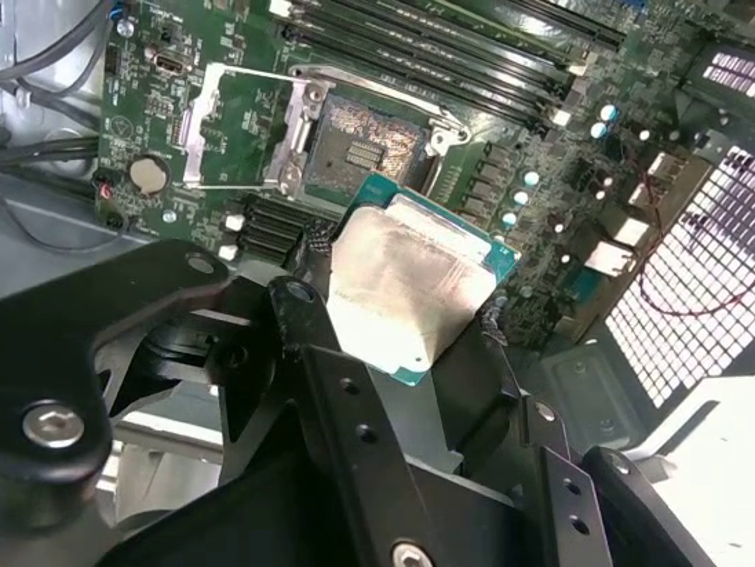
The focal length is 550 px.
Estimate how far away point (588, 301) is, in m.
0.340
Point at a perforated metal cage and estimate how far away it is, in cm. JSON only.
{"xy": [740, 224], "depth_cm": 24.4}
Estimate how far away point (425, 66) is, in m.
0.277
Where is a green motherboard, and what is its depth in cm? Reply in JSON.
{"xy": [251, 111], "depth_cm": 29.4}
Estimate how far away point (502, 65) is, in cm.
27.5
